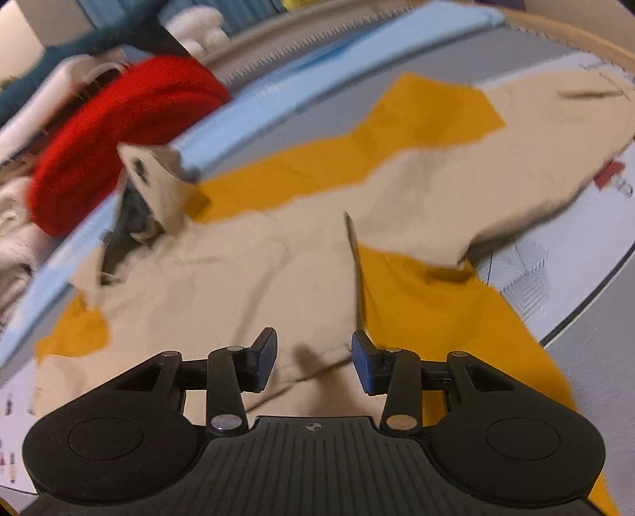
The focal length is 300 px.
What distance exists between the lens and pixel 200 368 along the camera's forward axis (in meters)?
0.083

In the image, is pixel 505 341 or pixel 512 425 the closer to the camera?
pixel 512 425

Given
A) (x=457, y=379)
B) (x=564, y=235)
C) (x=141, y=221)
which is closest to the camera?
(x=457, y=379)

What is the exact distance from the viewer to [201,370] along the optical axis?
0.269ft

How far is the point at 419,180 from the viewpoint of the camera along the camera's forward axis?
222 mm

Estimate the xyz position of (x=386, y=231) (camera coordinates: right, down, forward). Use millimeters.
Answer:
(52, -26, 215)

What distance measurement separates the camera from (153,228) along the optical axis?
345 millimetres

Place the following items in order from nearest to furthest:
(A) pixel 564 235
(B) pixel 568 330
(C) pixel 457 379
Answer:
(C) pixel 457 379
(B) pixel 568 330
(A) pixel 564 235

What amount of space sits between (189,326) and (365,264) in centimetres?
16.7

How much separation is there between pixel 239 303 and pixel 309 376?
9.4 cm

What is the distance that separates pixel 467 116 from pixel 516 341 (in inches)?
8.88

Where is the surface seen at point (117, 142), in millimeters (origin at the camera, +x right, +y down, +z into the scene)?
(-426, -265, 489)

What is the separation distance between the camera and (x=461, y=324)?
153 mm

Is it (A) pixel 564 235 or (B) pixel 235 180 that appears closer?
(A) pixel 564 235

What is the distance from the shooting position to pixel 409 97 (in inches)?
10.14

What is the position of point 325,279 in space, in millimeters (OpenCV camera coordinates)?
(6, 10, 216)

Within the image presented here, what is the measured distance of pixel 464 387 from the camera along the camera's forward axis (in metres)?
0.067

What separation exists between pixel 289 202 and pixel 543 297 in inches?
9.44

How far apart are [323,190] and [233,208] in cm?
11.5

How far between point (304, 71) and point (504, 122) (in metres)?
0.456

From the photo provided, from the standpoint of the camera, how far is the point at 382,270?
0.195 metres

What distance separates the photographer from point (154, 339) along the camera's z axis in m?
0.258

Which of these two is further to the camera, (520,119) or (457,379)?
(520,119)
